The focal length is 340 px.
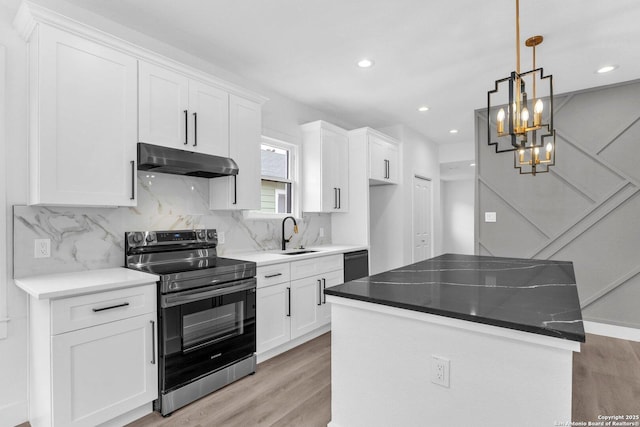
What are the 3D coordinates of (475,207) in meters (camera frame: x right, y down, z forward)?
(2.14, -0.08, 4.63)

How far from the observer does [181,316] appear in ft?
7.18

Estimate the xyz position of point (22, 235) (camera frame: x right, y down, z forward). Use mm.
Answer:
(-1808, 134, 2045)

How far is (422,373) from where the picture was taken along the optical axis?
4.80 ft

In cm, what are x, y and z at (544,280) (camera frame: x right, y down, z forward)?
(128, 38, 192)

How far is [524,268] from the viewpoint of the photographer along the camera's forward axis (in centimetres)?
234

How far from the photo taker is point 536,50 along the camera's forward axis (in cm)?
288

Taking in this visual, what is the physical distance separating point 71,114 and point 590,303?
513cm

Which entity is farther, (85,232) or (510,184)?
(510,184)

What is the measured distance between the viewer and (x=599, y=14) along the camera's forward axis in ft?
7.76

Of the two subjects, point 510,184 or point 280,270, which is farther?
point 510,184

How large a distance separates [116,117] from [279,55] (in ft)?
4.74

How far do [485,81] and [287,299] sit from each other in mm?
3023

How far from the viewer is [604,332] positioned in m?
3.69

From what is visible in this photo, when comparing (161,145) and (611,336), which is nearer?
(161,145)

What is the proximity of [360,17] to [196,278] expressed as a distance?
2.15 m

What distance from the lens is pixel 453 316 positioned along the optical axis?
1311 millimetres

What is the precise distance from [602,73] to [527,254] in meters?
2.11

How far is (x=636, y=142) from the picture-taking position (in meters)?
3.58

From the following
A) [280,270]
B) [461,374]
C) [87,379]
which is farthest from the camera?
[280,270]

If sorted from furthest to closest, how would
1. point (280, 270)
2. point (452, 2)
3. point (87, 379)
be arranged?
point (280, 270) > point (452, 2) > point (87, 379)

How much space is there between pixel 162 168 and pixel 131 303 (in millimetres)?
1044

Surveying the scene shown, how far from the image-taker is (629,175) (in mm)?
3592
